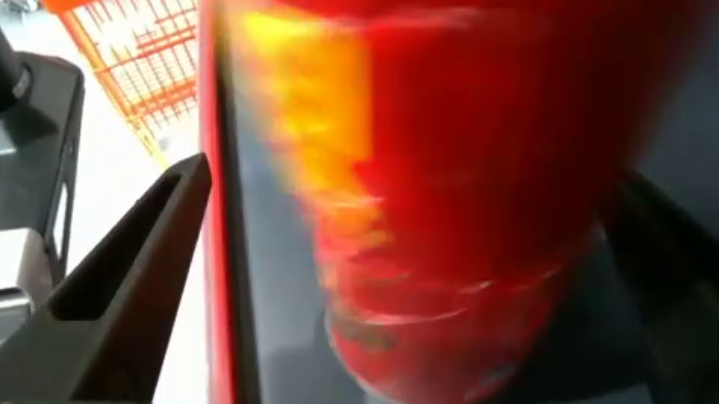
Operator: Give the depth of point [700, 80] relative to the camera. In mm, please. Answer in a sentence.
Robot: The camera is separated from point [700, 80] by 214 millimetres.
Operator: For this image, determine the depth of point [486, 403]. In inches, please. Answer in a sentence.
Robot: The estimated depth of point [486, 403] from the camera is 6.1 inches.
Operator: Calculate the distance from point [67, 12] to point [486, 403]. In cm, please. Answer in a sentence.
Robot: Point [67, 12] and point [486, 403] are 70.4 centimetres apart.
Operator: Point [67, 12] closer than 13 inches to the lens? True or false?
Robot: false
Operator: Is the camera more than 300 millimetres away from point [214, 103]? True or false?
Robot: false
